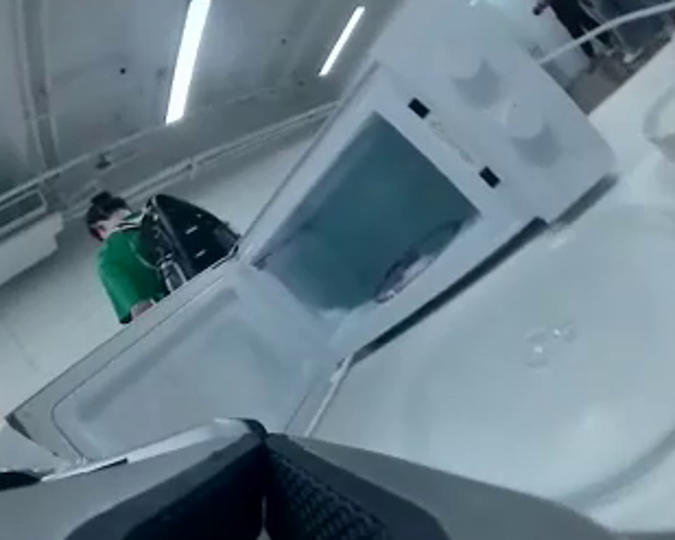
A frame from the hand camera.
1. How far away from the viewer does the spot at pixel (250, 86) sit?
454.2 cm
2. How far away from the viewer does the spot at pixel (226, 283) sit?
43.3 cm
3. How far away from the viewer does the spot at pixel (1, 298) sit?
205.8 cm
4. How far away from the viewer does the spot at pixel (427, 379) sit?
31.7 cm
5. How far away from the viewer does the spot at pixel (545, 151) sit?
28.6 cm
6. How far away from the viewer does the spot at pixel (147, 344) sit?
31.4 cm
